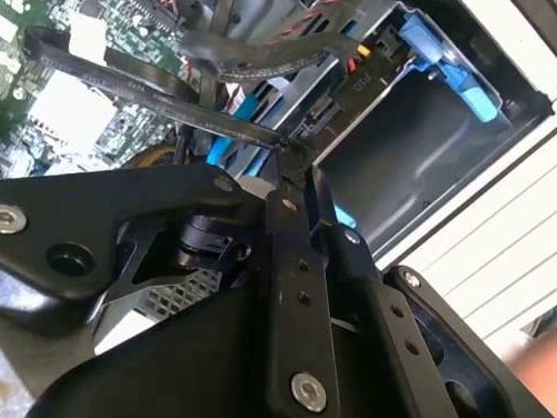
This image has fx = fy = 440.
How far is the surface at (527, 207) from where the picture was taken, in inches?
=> 14.6 inches
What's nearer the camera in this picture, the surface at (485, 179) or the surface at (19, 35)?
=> the surface at (485, 179)
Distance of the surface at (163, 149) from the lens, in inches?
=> 9.9 inches
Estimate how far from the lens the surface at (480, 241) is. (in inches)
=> 15.3 inches
